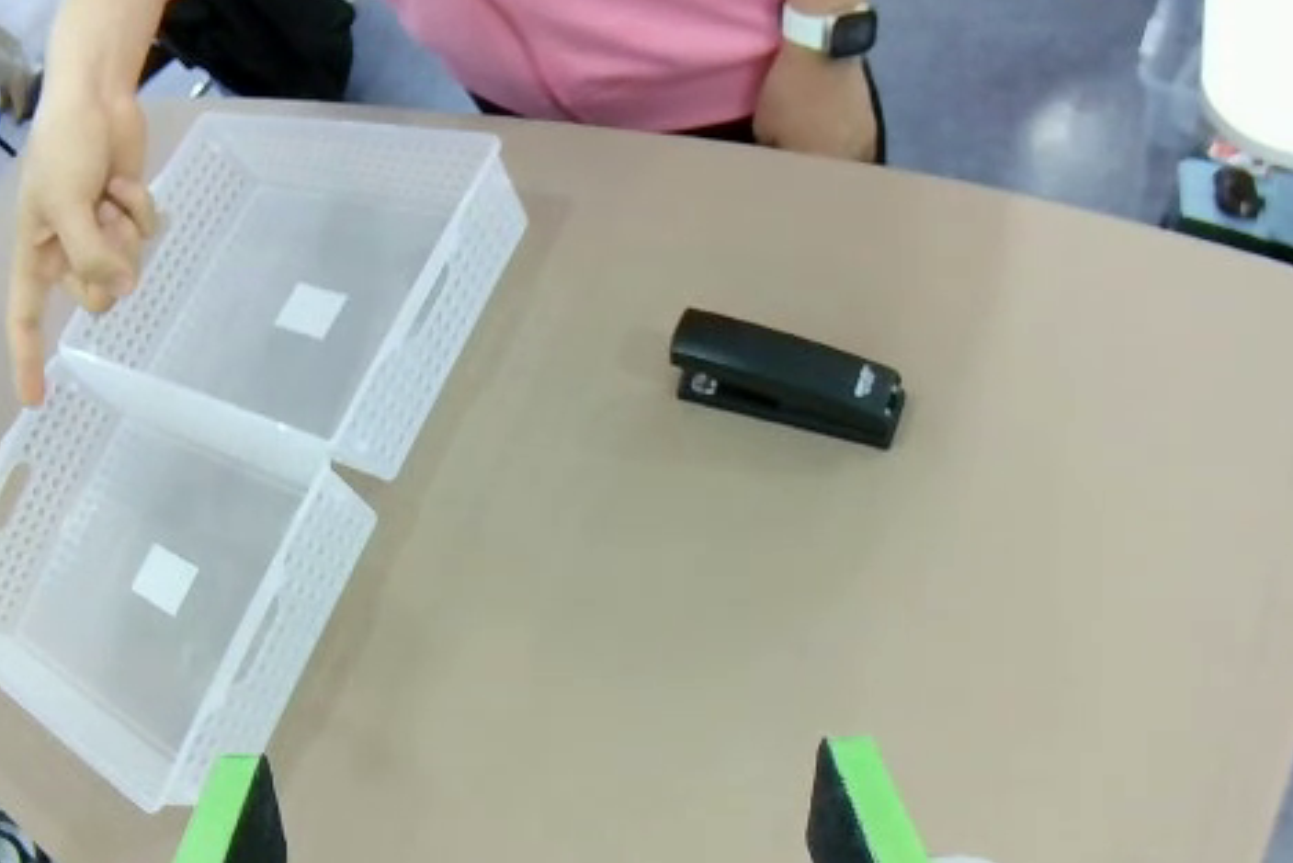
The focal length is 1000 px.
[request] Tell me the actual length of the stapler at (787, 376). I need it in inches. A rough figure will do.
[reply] 5
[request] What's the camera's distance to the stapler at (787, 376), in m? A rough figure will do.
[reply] 0.47
